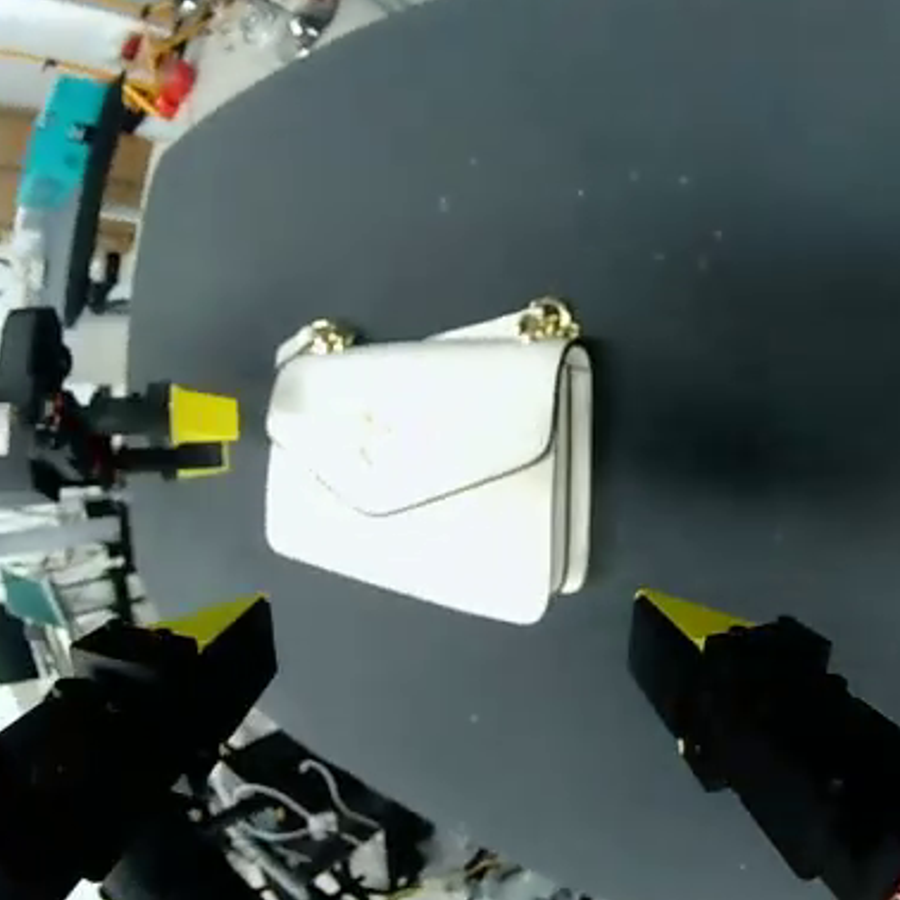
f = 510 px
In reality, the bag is 138 mm wide.
